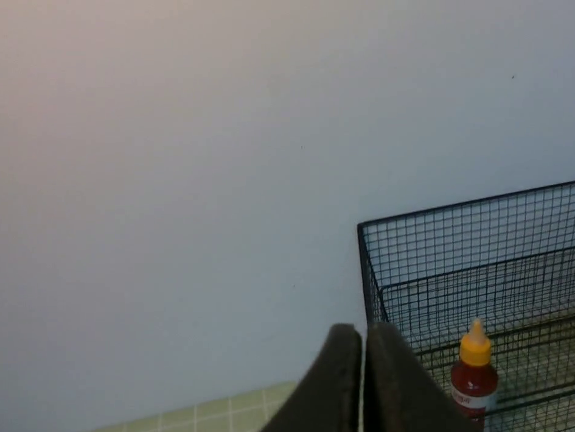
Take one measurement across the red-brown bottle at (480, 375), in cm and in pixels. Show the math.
Physical size ≈ 5.2 cm
Edge pixels: (451, 375), (497, 375)
Size in the image = 497 - 451 = 46 px
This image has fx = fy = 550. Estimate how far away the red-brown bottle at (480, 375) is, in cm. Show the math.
Distance from the camera = focal length * physical size / size in the image = 550 * 5.2 / 46 = 62.2 cm
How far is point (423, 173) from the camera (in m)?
0.680
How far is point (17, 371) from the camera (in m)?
0.683
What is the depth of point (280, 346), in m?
0.767
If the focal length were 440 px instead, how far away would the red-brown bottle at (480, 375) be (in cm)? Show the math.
Distance from the camera = focal length * physical size / size in the image = 440 * 5.2 / 46 = 49.7 cm
